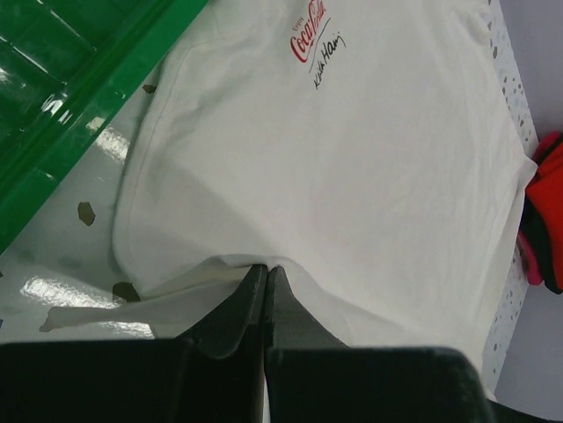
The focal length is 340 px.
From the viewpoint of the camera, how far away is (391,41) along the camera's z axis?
0.350 metres

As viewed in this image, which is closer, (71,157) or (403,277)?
(71,157)

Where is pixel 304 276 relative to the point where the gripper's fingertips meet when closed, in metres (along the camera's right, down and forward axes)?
(0.024, 0.031, 0.159)

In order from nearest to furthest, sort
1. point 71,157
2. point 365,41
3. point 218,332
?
point 218,332 < point 71,157 < point 365,41

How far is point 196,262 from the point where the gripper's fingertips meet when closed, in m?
0.101

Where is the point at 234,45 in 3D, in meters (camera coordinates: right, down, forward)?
(-0.036, -0.115, 0.233)

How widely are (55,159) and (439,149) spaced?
421 mm

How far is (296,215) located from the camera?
0.294 metres

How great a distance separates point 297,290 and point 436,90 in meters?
0.303

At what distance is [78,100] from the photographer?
0.160 metres

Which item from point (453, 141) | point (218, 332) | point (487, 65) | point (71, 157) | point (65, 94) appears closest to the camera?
point (218, 332)

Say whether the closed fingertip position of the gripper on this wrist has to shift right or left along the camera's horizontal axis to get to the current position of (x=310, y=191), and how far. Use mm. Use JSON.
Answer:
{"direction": "right", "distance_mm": 29}

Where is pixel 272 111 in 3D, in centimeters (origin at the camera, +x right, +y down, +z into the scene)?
(-1.1, -7.8, 26.2)

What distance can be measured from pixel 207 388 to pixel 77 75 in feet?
0.623

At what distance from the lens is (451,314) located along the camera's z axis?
520mm

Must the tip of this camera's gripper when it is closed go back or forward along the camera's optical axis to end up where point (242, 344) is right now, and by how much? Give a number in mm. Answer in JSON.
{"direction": "back", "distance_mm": 80}

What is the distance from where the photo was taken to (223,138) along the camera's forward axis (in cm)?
23.7

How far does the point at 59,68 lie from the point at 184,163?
8.1cm

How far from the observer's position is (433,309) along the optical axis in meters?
0.481

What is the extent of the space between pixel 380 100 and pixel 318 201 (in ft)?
0.431

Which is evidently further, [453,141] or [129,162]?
[453,141]

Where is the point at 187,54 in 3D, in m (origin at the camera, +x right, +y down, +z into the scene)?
(-0.062, -0.100, 0.214)

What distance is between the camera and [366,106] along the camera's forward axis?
33.7cm

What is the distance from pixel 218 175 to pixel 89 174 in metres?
0.079

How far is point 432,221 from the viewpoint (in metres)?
0.452

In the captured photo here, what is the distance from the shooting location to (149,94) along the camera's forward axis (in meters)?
0.207

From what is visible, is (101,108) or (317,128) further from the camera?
(317,128)
